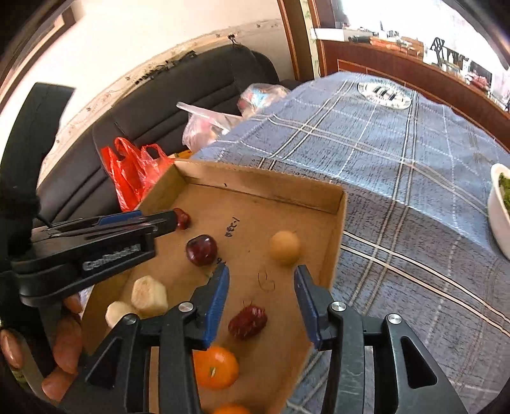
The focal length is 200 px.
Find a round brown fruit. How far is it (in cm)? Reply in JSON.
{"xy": [202, 247], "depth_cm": 16.3}
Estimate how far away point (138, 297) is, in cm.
14.0
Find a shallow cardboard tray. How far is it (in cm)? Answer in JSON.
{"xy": [264, 203], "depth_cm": 20.2}
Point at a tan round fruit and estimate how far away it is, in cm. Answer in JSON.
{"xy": [284, 245], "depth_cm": 15.7}
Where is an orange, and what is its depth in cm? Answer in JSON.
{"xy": [216, 367], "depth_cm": 10.1}
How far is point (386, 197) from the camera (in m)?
0.162
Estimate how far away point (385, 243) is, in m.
0.153
